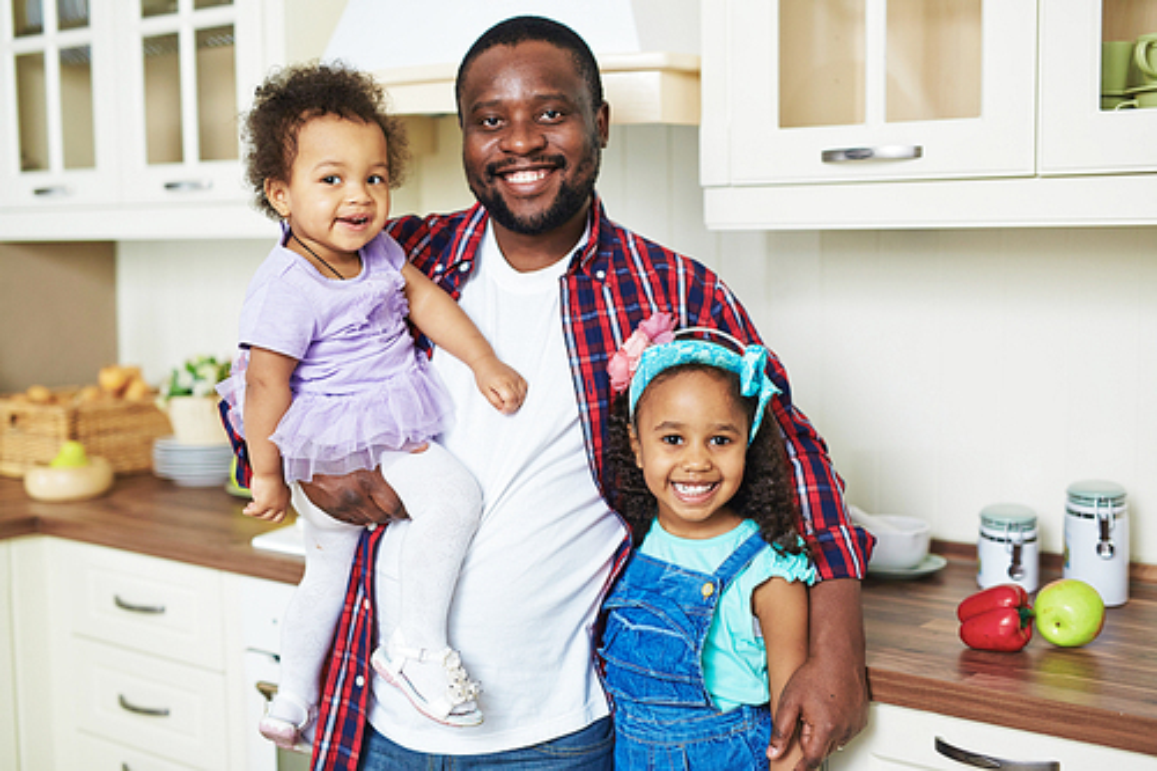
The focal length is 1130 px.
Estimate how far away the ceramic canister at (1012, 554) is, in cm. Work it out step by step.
Edge pixels: (1008, 503), (1008, 584)
Actual span ≈ 12.5 cm
Span in pixels = 584 - 503 = 81 px
Distance from the camera = focal length * actual span / span in pixels = 1130 * 12.5 / 81 = 174.4 cm
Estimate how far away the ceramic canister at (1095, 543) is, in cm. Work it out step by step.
Edge pixels: (1108, 481), (1106, 607)
Actual span ≈ 18.9 cm
Span in pixels = sqrt((1108 - 1106)^2 + (607 - 481)^2) = 126 px
Distance from the camera = focal length * actual span / span in pixels = 1130 * 18.9 / 126 = 169.5 cm
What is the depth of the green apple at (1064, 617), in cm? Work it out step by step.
Edge pixels: (1033, 611), (1104, 611)
Actual span ≈ 9.5 cm
Span in pixels = 1104 - 1033 = 71 px
Distance from the camera = focal length * actual span / span in pixels = 1130 * 9.5 / 71 = 151.2 cm
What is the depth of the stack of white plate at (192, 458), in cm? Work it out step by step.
Edge pixels: (152, 458), (230, 467)
Actual span ≈ 17.6 cm
Span in pixels = sqrt((230 - 152)^2 + (467 - 458)^2) = 79 px
Distance from the camera = focal length * actual span / span in pixels = 1130 * 17.6 / 79 = 251.7 cm
